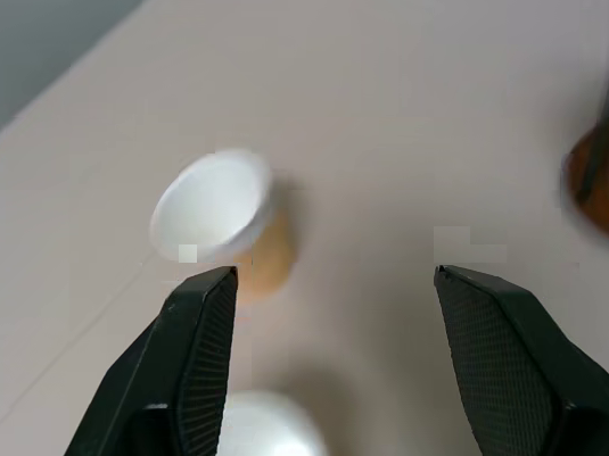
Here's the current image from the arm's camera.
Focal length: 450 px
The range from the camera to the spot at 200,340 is 69 millimetres.
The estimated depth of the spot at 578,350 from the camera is 68 millimetres.
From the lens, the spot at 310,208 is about 351 millimetres away.
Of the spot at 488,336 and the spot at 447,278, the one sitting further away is the spot at 447,278.
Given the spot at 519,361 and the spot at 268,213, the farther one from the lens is the spot at 268,213.
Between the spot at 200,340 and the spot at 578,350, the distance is 58 millimetres.
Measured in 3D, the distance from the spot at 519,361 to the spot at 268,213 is 204 millimetres.
